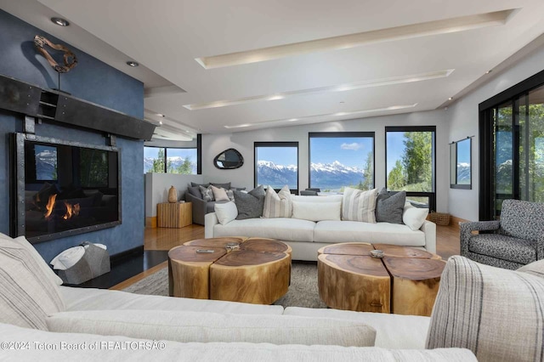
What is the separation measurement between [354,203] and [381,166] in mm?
3994

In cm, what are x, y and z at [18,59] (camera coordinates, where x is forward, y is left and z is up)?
(244, 224, 107)

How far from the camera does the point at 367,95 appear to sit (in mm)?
5133

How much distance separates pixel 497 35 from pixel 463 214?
401 cm

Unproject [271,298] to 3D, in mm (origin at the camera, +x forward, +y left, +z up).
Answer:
(2068, 3, -879)

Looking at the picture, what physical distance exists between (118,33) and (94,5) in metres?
0.40

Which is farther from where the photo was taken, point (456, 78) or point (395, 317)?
point (456, 78)

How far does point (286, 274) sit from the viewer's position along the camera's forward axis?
2.22m

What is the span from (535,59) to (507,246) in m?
2.62

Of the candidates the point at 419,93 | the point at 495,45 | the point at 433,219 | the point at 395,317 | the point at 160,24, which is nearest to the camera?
the point at 395,317

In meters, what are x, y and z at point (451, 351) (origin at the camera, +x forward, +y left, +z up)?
(0.46, -0.30, -0.28)

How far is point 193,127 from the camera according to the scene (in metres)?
7.00

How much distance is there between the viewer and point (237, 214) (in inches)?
154

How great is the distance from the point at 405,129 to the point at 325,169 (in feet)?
7.38

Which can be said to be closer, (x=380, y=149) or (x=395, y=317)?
(x=395, y=317)

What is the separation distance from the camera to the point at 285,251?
92.7 inches

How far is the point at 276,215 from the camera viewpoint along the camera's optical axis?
3.90m

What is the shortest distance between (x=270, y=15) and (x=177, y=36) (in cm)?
89

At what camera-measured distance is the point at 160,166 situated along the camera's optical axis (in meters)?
10.8

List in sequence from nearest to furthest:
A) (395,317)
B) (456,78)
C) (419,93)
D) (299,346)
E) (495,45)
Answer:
1. (299,346)
2. (395,317)
3. (495,45)
4. (456,78)
5. (419,93)

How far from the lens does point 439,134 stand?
6.80 m

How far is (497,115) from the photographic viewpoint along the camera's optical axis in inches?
186

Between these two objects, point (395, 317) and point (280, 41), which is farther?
point (280, 41)
